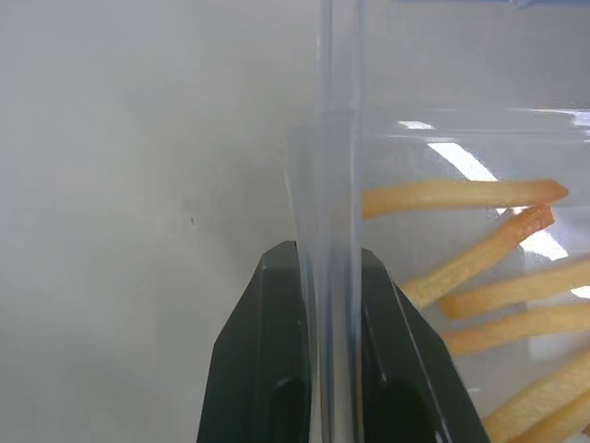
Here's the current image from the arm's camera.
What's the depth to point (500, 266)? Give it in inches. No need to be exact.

5 inches

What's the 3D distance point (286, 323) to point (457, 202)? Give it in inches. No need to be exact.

4 inches

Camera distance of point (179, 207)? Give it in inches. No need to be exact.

6 inches

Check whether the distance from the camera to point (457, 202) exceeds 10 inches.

no

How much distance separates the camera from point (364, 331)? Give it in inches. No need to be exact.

3 inches

